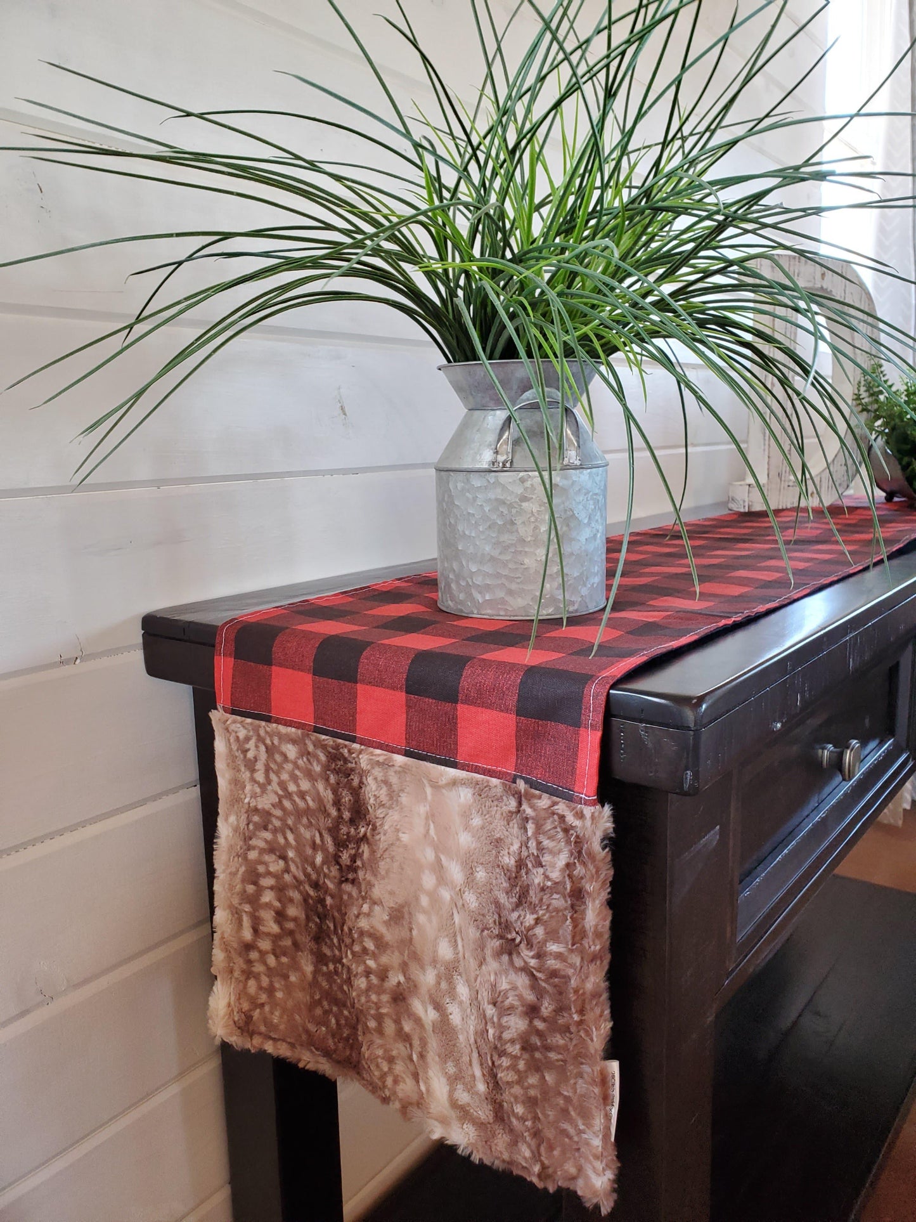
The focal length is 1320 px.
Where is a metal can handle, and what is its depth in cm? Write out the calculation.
Position in the image: (565, 440)
Endpoints: (494, 448), (580, 436)
Size in pixels = √((580 − 494)² + (448 − 436)²) = 87 px
Actual size ≈ 7.2 cm
Distance from the camera = focal length × actual size ÷ size in pixels = 1320 × 7.2 ÷ 87 = 109.2 cm
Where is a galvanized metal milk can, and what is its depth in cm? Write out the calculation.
Position in the image: (516, 498)
Endpoints: (515, 361), (522, 617)
Size in pixels = √((522 − 515)² + (617 − 361)²) = 256 px
Actual size ≈ 21.3 cm
Distance from the camera = focal length × actual size ÷ size in pixels = 1320 × 21.3 ÷ 256 = 109.8 cm
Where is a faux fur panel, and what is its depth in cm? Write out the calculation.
Position in the image: (419, 943)
Endpoints: (214, 723), (613, 1149)
Size in pixels = √((613 − 214)² + (1149 − 723)²) = 584 px
Actual size ≈ 44.8 cm
Distance from the camera = focal length × actual size ÷ size in pixels = 1320 × 44.8 ÷ 584 = 101.3 cm
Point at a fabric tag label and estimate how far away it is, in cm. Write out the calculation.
Position in the image: (613, 1090)
Endpoints: (612, 1061), (613, 1139)
Size in pixels = √((613 − 612)² + (1139 − 1061)²) = 78 px
Actual size ≈ 5.7 cm
Distance from the camera = focal length × actual size ÷ size in pixels = 1320 × 5.7 ÷ 78 = 96.5 cm
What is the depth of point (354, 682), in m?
1.017
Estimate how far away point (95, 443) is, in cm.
116.7
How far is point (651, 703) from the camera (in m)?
0.896
